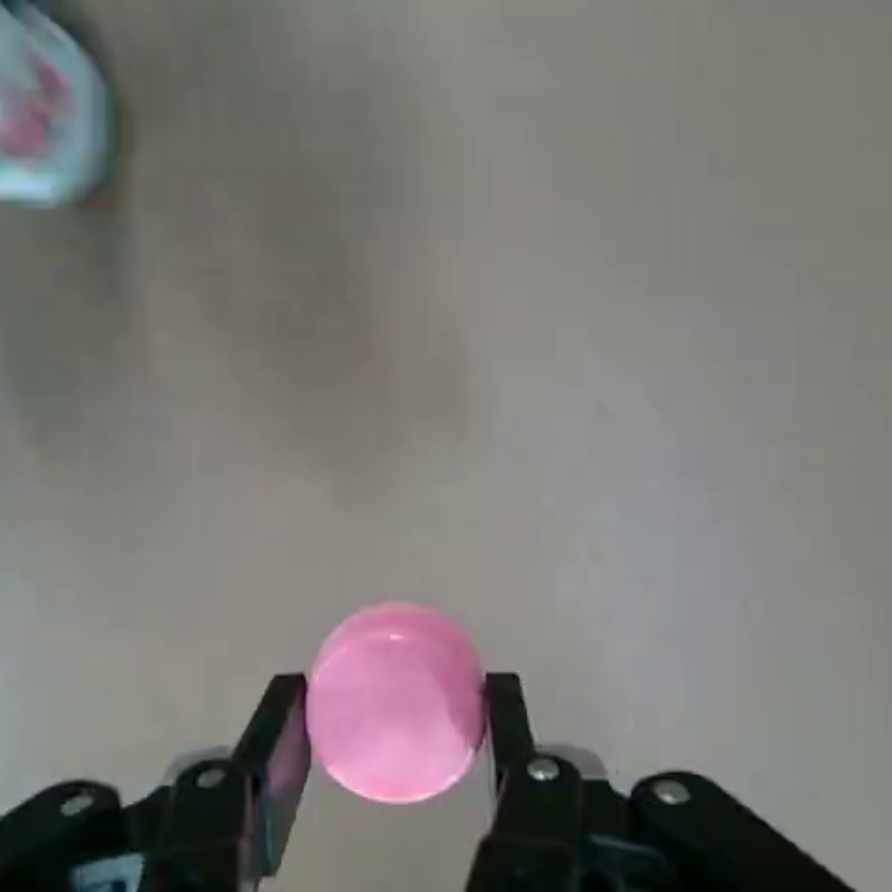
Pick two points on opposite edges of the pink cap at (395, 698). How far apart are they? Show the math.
Real size ≈ 3.8 cm
Endpoints: (395, 604), (395, 801)
Size in pixels = 801 - 604 = 197 px
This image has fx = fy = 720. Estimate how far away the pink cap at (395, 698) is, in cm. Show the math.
Depth = focal length * real size / size in pixels = 720 * 3.8 / 197 = 13.9 cm
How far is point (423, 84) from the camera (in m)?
0.254
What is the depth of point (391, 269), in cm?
26.8
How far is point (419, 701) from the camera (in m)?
0.141
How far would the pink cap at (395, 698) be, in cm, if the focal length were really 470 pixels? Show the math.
Depth = focal length * real size / size in pixels = 470 * 3.8 / 197 = 9.1 cm
